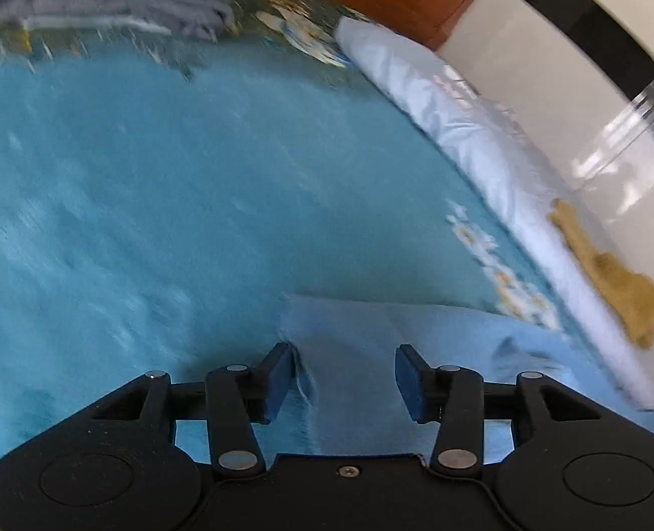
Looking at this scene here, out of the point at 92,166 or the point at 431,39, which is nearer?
the point at 92,166

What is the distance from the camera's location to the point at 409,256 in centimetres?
28.3

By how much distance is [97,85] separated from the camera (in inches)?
7.17

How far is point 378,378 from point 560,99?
182.3 cm

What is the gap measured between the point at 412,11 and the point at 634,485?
146.9cm

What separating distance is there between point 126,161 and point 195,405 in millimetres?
136

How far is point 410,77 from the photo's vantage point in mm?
505

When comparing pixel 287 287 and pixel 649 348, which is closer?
pixel 287 287

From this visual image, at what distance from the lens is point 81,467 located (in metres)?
0.050

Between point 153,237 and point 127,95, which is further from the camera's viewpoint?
point 127,95

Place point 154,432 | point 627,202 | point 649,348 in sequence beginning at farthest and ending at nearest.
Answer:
point 627,202 → point 649,348 → point 154,432

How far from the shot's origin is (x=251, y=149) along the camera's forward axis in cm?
24.2

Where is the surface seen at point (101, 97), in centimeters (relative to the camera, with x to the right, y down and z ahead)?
(-13.8, -10.0, 18.0)

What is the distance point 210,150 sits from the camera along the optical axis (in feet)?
0.702

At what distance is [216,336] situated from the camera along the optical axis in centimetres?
14.7

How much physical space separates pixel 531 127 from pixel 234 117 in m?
1.731

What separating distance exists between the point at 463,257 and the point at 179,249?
0.272m

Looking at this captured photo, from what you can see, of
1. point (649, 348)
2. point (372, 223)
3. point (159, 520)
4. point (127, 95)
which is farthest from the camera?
point (649, 348)

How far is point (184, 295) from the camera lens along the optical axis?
14.9 cm

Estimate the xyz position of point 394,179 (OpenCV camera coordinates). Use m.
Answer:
(0.065, -0.084, 0.356)

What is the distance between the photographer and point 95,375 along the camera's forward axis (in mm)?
107

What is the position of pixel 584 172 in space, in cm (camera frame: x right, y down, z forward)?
(120.2, -43.7, 142.1)
